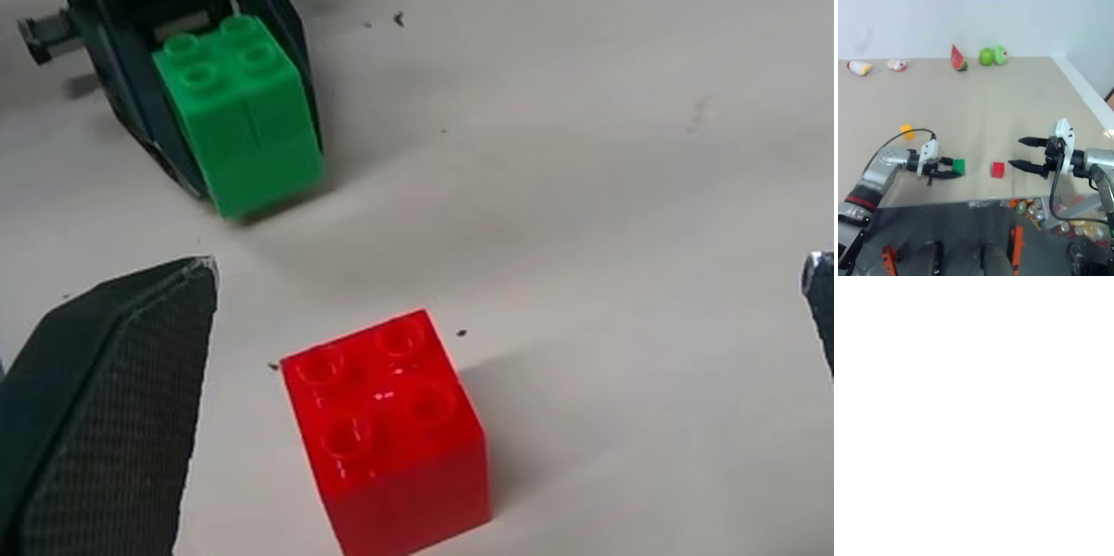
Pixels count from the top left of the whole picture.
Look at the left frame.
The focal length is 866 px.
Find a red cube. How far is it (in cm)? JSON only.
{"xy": [391, 434], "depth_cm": 14.8}
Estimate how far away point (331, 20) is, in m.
0.293
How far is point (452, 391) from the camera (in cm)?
15.2
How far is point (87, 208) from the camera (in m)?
0.239
